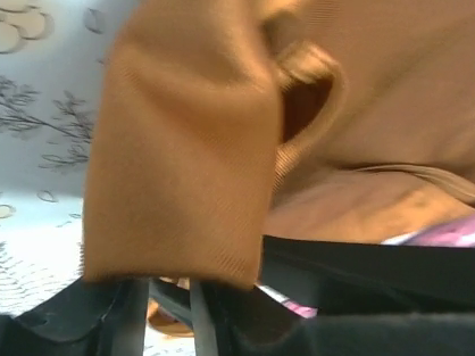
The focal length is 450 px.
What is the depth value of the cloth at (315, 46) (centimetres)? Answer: ~11.5 cm
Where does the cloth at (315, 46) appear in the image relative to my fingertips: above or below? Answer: above
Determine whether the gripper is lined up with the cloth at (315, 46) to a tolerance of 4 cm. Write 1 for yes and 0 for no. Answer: 0
